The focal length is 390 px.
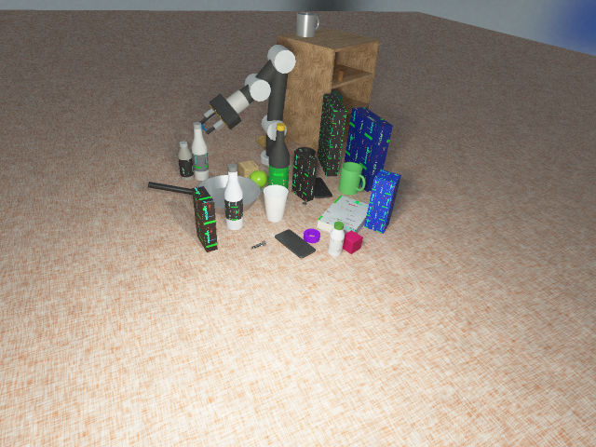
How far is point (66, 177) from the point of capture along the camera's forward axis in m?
1.54

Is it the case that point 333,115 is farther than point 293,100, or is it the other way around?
point 293,100

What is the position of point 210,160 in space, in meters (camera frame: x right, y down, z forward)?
(-0.388, -0.280, 1.735)

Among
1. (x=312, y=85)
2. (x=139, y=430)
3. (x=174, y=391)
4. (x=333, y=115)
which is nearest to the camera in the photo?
(x=139, y=430)

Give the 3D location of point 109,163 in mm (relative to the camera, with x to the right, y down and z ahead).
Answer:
(-802, -255, 1653)

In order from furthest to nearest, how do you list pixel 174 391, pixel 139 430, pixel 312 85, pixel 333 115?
1. pixel 312 85
2. pixel 333 115
3. pixel 174 391
4. pixel 139 430

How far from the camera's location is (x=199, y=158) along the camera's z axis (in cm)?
153.1

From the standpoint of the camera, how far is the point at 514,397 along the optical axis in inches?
35.28

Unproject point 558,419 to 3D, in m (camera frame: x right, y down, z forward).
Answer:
(0.575, 0.433, 0.859)

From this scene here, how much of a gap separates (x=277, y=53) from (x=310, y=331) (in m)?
1.03

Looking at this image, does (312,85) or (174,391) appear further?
(312,85)

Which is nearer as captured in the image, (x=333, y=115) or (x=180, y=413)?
(x=180, y=413)

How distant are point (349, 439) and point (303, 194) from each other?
90.4 cm

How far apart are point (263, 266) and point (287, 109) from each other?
3.234 feet

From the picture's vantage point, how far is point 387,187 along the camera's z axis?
1275 mm

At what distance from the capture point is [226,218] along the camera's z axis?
4.330 feet

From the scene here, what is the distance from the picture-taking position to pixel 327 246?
1298 millimetres

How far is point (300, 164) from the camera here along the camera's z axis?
1458 millimetres

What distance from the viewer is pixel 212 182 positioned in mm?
1527

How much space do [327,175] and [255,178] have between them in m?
0.33

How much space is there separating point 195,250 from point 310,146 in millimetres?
894

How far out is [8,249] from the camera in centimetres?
118.5

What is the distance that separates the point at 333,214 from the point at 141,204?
70.4 centimetres
